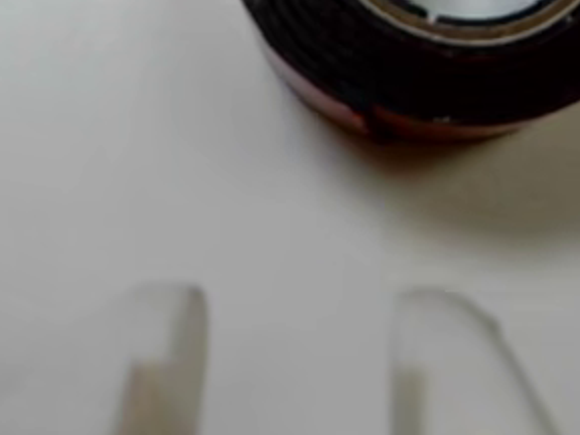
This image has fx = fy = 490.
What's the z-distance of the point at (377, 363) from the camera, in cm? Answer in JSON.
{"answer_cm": 17.5}

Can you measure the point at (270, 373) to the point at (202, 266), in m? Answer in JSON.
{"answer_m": 0.044}

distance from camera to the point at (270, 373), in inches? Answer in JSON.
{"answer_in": 6.9}

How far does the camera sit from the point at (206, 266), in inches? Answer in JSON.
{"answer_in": 7.0}

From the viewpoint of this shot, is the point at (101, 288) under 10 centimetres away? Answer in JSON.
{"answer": false}

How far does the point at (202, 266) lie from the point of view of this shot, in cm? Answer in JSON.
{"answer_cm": 17.7}

